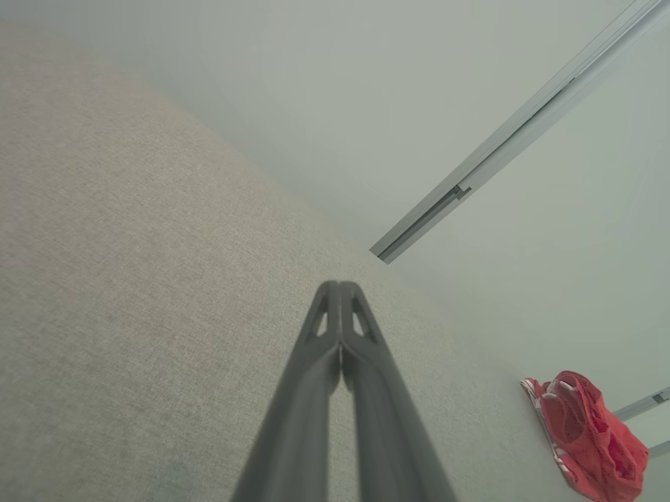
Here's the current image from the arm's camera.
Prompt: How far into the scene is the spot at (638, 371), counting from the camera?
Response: 98.0 centimeters

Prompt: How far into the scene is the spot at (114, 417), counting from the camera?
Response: 15.2 centimeters

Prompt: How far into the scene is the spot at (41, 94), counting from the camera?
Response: 26.5 centimeters

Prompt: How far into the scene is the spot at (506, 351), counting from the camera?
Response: 97.6 centimeters

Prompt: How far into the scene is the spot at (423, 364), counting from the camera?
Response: 35.0 centimeters

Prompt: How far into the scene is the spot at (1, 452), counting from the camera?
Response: 12.2 centimeters

